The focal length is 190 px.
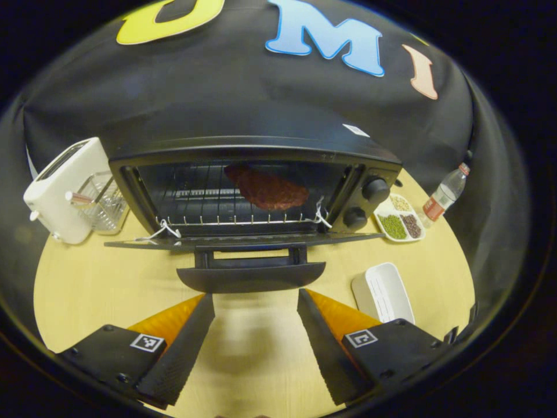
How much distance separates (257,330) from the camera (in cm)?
19.0

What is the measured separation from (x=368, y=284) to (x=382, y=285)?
6.8 centimetres

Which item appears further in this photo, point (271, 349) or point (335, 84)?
point (335, 84)

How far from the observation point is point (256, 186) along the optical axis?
0.854 feet

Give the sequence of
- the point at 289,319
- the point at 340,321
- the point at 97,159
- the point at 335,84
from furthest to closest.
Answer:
the point at 335,84 → the point at 97,159 → the point at 289,319 → the point at 340,321

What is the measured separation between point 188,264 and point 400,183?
0.588m

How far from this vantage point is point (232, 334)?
7.09 inches

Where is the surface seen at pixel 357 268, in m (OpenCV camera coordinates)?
(0.136, 0.111, 0.280)

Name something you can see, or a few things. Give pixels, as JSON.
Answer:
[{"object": "electric oven", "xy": [249, 191]}]

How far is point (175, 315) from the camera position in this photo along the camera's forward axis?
0.091 meters

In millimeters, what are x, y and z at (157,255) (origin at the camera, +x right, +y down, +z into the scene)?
(-188, 84, 238)

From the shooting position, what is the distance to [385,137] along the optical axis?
56.1 centimetres

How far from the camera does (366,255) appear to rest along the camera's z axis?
0.300 m

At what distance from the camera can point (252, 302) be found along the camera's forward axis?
0.716ft

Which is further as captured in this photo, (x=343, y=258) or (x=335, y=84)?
(x=335, y=84)

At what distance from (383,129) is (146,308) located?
824 mm

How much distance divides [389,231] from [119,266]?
0.511 m

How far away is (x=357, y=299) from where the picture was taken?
23.6 centimetres
